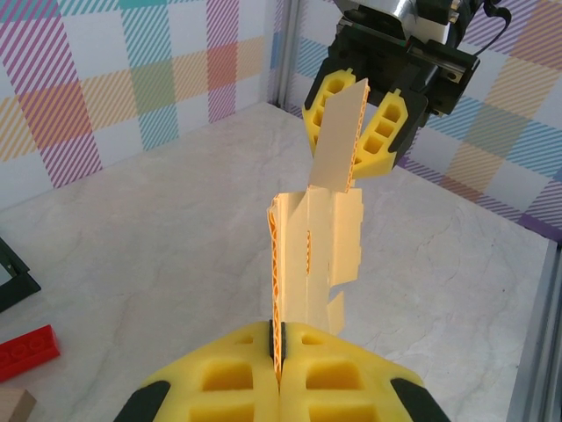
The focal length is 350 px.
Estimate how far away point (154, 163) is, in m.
0.661
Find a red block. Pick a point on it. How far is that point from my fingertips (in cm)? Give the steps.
Where the fingertips would meet: pixel (278, 342), depth ~ 9.3 cm
Red block: pixel (26, 352), depth ~ 36.2 cm
Forward = object depth - fingertip depth = 36.2 - 9.3 = 26.9 cm
Right of the fingertips ~ -26.6 cm
Down from the fingertips ~ 11.3 cm
Distance = sqrt(forward**2 + right**2 + down**2) = sqrt(26.9**2 + (-26.6)**2 + 11.3**2) = 39.5 cm
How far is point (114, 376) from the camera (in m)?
0.374
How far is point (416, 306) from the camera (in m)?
0.490
